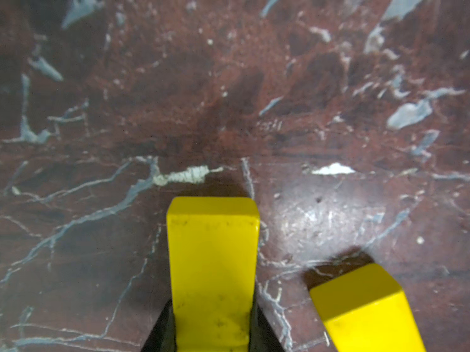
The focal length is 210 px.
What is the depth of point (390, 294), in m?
0.074
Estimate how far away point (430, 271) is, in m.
0.088
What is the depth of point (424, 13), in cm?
6.0
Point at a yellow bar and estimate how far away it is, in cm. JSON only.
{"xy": [212, 225], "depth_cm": 6.8}
